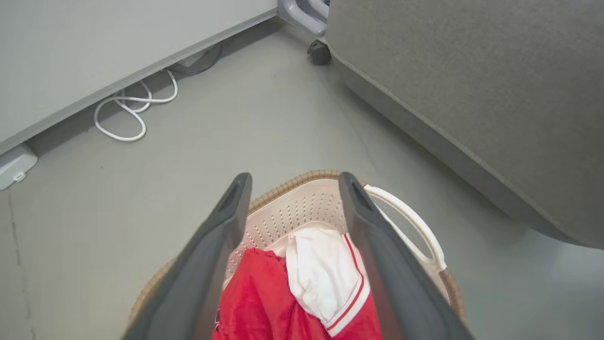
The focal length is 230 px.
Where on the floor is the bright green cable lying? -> The looped cable on the floor at the upper left is white, not green.
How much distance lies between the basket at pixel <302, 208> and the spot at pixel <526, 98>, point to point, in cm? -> 28.9
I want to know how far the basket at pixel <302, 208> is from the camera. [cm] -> 31.9
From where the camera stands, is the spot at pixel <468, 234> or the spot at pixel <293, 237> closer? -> spot at pixel <293, 237>
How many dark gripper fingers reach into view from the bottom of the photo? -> Two fingers
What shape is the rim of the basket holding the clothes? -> Rounded, like an oval
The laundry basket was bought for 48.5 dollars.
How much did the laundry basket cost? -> The laundry basket cost 48.5 dollars.
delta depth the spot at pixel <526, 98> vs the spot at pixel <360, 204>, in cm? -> 16.5
